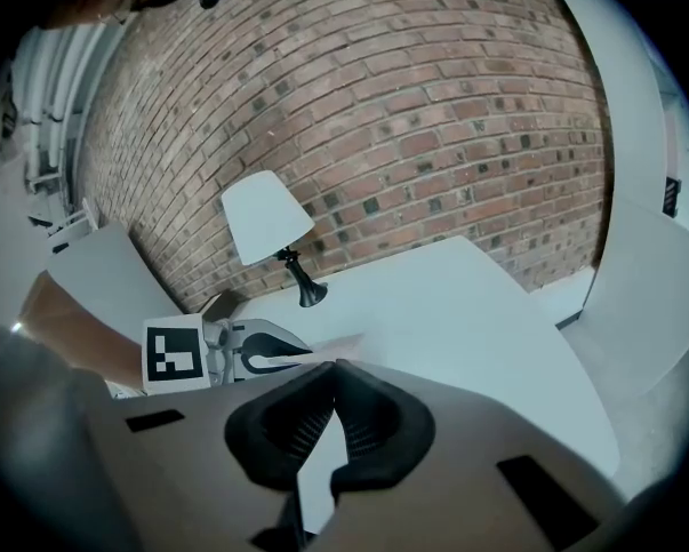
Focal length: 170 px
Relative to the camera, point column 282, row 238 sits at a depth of 34.7 centimeters.
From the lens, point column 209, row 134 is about 36.8 centimeters away.
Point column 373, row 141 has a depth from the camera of 37.8 centimeters.
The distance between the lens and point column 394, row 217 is 48.4 centimeters.
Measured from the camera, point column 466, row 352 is 22.3 centimeters away.
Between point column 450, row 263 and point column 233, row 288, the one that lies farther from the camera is point column 233, row 288.
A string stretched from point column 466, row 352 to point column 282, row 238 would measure 39.3 centimeters.
